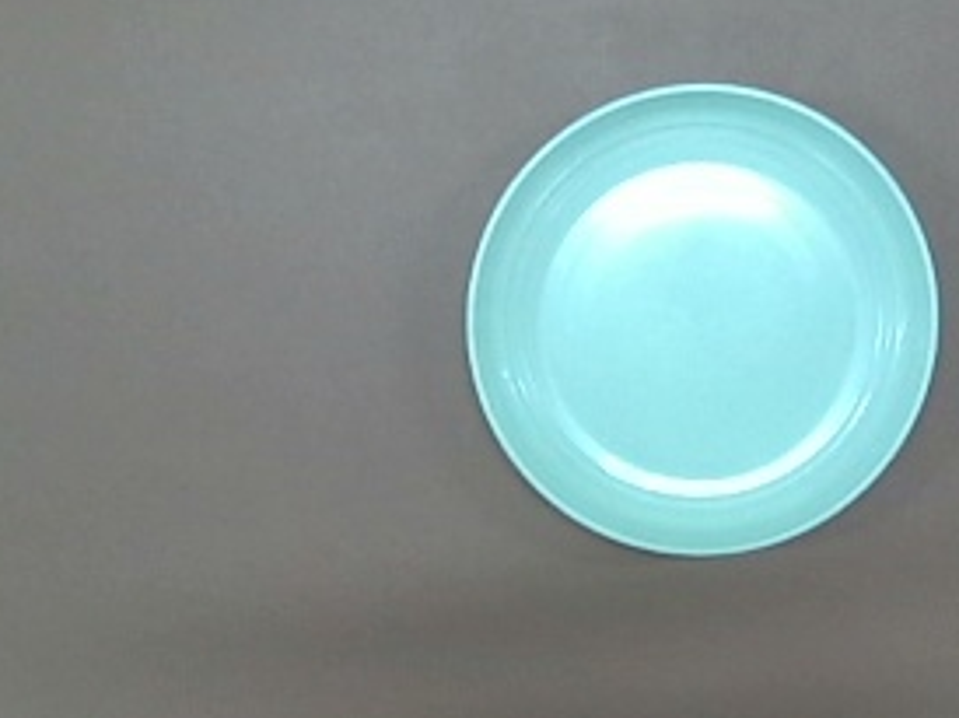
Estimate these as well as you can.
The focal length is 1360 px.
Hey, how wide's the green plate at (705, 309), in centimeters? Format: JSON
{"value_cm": 19.7}
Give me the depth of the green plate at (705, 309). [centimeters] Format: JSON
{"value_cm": 58.5}
